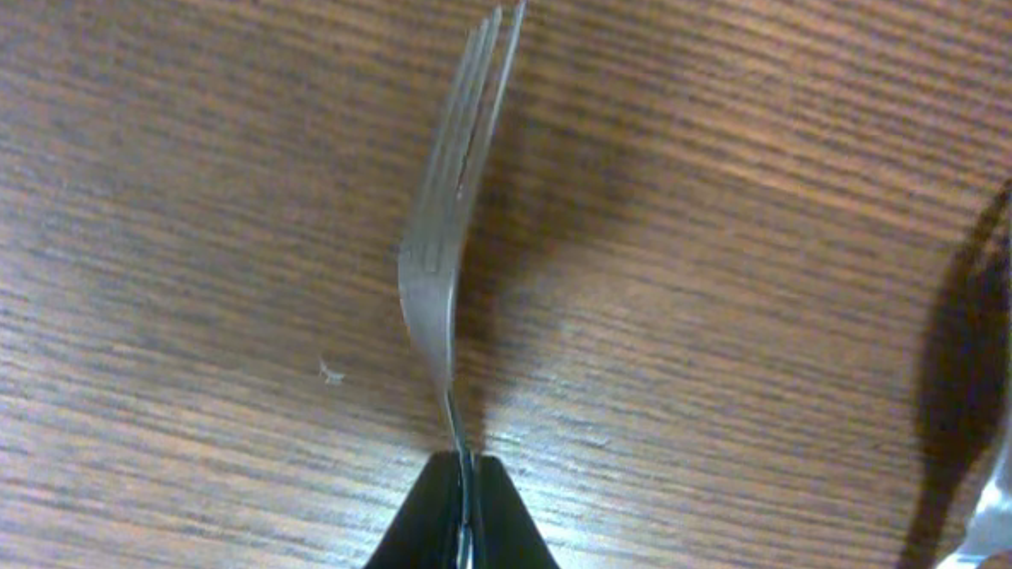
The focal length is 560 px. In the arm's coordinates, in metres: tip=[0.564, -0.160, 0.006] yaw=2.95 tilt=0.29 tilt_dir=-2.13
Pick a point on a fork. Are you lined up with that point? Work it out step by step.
Fork: pixel (433, 245)
Going straight down, the gripper lands at: (454, 455)
Gap right in the image ≈ -0.004 m
Gap up in the image ≈ 0.040 m
Image right, in the arm's axes = (cos(yaw), sin(yaw)) = (cos(2.95), sin(2.95)) = (-0.982, 0.190)
Image up, in the arm's axes = (-sin(yaw), cos(yaw)) = (-0.190, -0.982)
Move = gap right × image right + gap up × image up = -0.004 × (-0.982, 0.190) + 0.040 × (-0.190, -0.982) = (-0.004, -0.040) m
Target = tip + move = (0.564, -0.160) + (-0.004, -0.040) = (0.560, -0.200) m
Length of the move = √((-0.004)² + (-0.040)²) = 0.040 m
Lined up (within 0.02 m)? 0.040 ≥ 0.02, so no
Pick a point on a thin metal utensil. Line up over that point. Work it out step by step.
Thin metal utensil: pixel (987, 540)
Going straight down, the gripper lands at: (454, 455)
Gap right in the image ≈ 0.113 m
Gap up in the image ≈ -0.024 m
Image right, in the arm's axes = (cos(yaw), sin(yaw)) = (cos(2.95), sin(2.95)) = (-0.982, 0.190)
Image up, in the arm's axes = (-sin(yaw), cos(yaw)) = (-0.190, -0.982)
Move = gap right × image right + gap up × image up = 0.113 × (-0.982, 0.190) + (-0.024) × (-0.190, -0.982) = (-0.106, 0.045) m
Target = tip + move = (0.564, -0.160) + (-0.106, 0.045) = (0.458, -0.115) m
Length of the move = √((-0.106)² + 0.045²) = 0.115 m
Already lined up (within 0.02 m)? 0.115 ≥ 0.02, so no
